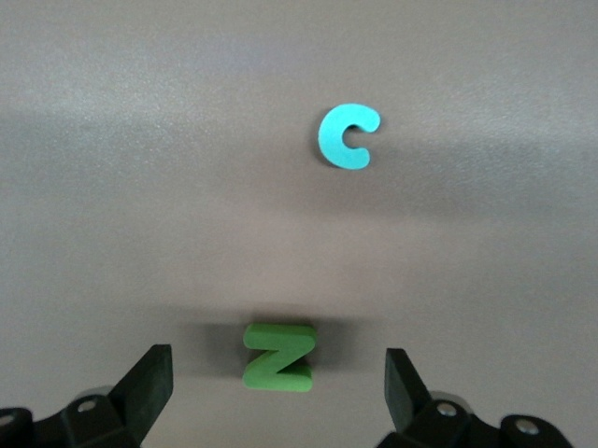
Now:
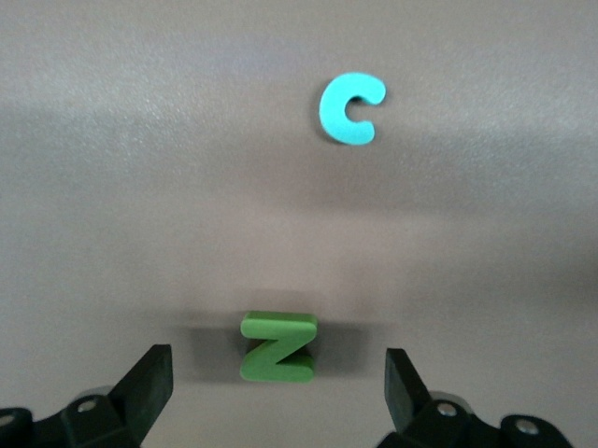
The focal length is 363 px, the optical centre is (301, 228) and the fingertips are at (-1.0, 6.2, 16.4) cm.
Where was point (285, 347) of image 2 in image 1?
[285, 357]
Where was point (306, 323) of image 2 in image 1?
[305, 335]
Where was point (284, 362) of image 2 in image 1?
[284, 372]
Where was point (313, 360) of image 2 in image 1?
[311, 369]
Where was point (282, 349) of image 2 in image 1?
[283, 359]
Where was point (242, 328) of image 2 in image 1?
[244, 339]
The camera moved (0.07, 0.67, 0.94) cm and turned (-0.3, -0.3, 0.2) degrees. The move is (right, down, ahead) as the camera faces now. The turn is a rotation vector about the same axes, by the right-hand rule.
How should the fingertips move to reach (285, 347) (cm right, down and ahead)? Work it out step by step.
Same point in image 1: (285, 357)
Lens distortion: small
With the camera's turn undone = (285, 357) rotated by (0.3, 0.3, -0.2) degrees = (287, 355)
Shift in y = 355 − 347 = 8 px, too small to triangulate
Depth ≈ 15.2 cm
Right of the camera = (x − centre x) × depth / focal length = (285 − 301) × 15.2 / 363 = -0.7 cm
Down from the camera = (y − centre y) × depth / focal length = (347 − 228) × 15.2 / 363 = 5.0 cm
Offset = (right, down, depth) − fingertips = (-0.7, 5.0, 15.2) − (-1.0, 6.2, 16.4) = (0.3, -1.2, -1.2) cm
Between the fingers? maybe
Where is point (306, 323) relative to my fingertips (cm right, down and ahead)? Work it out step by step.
Same point in image 1: (305, 335)
Lens distortion: small
With the camera's turn undone = (305, 335) rotated by (0.3, 0.3, -0.2) degrees = (307, 333)
Shift in y = 333 − 323 = 10 px
Pixels from centre = 333 − 228 = 105 px
Depth = (focal length × move down − pixels from centre × move ahead) / shift = (363 × 0.67 − 105 × 0.94) / 10 = (243.21 − 98.7) / 10 = 144.51 / 10 = 14.5 cm
Right of the camera = (x − centre x) × depth / focal length = (306 − 301) × 14.5 / 363 = 0.2 cm
Down from the camera = (y − centre y) × depth / focal length = (323 − 228) × 14.5 / 363 = 3.8 cm
Offset = (right, down, depth) − fingertips = (0.2, 3.8, 14.5) − (-1.0, 6.2, 16.4) = (1.2, -2.4, -1.9) cm
Between the fingers? no
